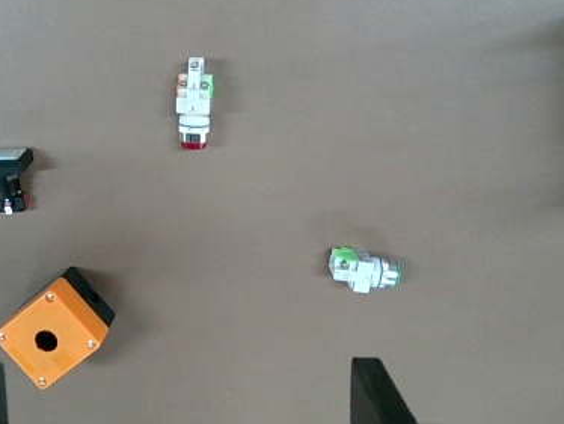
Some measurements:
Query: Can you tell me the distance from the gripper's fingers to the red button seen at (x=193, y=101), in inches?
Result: roughly 14.7 inches
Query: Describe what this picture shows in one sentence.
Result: An orange and black box with a round hole, two small white parts that look like push-button switches, and a black part at the left edge lie on a plain grey-brown surface.
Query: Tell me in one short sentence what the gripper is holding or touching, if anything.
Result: The gripper isn't holding or touching anything.
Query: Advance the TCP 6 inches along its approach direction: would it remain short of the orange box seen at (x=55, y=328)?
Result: yes
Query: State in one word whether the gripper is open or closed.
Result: Open
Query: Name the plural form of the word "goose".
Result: Geese
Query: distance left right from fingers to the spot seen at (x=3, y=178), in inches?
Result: left by 7.7 inches
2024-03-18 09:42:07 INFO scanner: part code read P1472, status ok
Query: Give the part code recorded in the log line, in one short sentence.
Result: The part code recorded is P1472.
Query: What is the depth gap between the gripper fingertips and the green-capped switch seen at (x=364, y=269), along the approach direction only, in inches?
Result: roughly 14.5 inches
